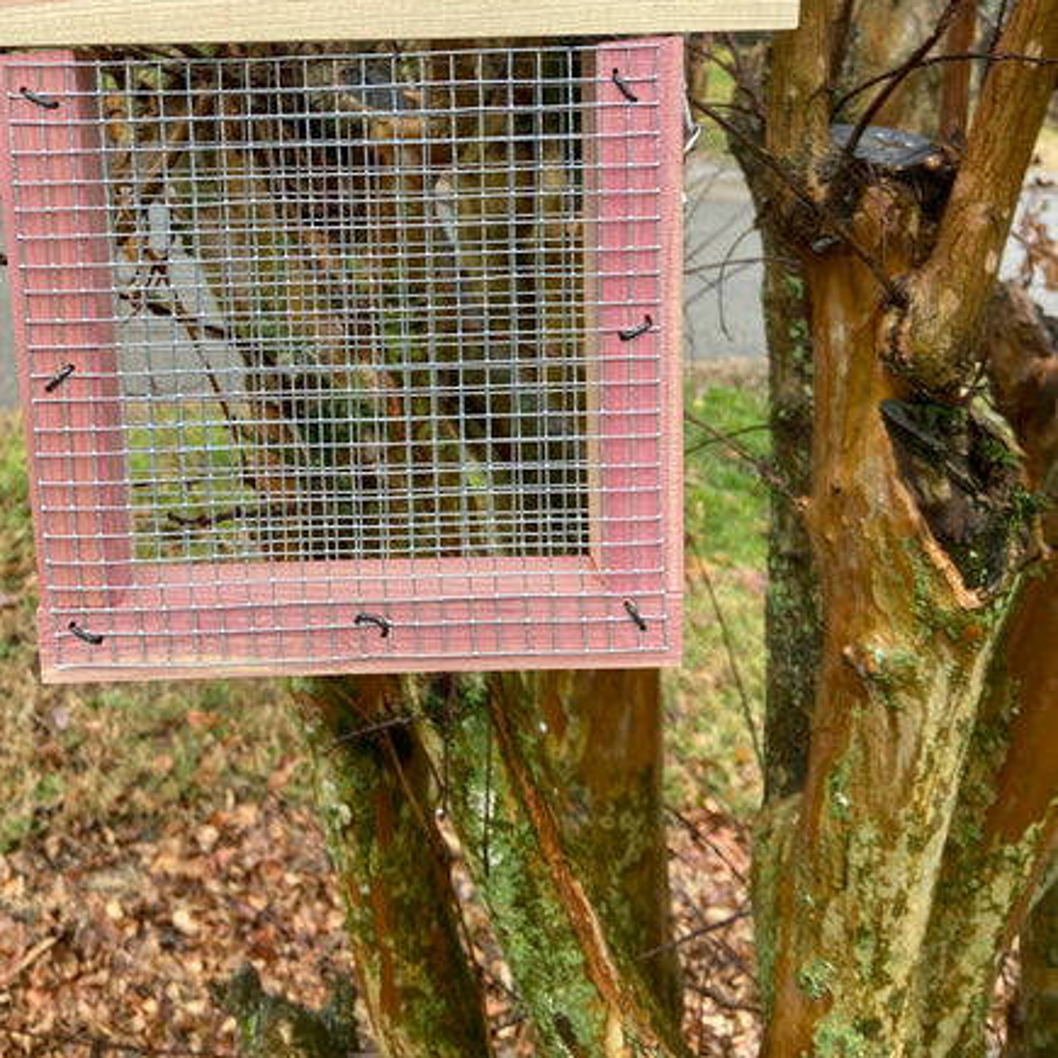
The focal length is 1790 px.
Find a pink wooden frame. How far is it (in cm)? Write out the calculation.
Pixel: (346, 594)
Edge pixels: (25, 419), (677, 448)
Size in the image = √((677 − 25)² + (448 − 419)²) = 653 px
True size ≈ 17.5 cm
Depth = focal length × true size ÷ size in the image = 1790 × 17.5 ÷ 653 = 48.0 cm
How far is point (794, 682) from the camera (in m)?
0.725
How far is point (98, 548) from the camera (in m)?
0.487
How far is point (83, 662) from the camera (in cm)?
48.4
